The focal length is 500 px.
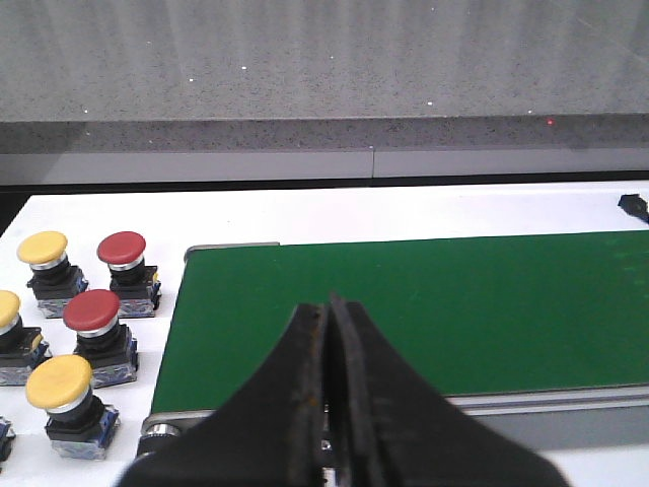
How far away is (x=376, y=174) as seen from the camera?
611mm

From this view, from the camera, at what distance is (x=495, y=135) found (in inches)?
22.44

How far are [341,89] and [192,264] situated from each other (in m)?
0.31

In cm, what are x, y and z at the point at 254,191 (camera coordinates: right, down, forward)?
(-8.7, -3.6, 60.7)

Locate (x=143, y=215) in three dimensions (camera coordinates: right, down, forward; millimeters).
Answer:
(-208, -6, 569)

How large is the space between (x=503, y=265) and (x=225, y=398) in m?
0.24

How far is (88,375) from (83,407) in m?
0.02

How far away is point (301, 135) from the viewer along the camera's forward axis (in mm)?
565

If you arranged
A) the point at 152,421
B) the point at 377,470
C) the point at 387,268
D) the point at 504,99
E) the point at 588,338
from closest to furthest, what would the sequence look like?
the point at 377,470
the point at 152,421
the point at 588,338
the point at 387,268
the point at 504,99

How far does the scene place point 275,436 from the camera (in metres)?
0.06

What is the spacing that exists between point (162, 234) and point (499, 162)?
0.40 metres

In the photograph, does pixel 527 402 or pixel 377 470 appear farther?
pixel 527 402

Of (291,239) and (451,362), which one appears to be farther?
(291,239)

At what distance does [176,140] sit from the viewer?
0.57 metres

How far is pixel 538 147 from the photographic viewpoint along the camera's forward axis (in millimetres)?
585

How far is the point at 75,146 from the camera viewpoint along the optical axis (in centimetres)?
57.1

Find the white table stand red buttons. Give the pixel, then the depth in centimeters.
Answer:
(92, 311), 35.5 centimeters

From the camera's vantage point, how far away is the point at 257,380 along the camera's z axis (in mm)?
79
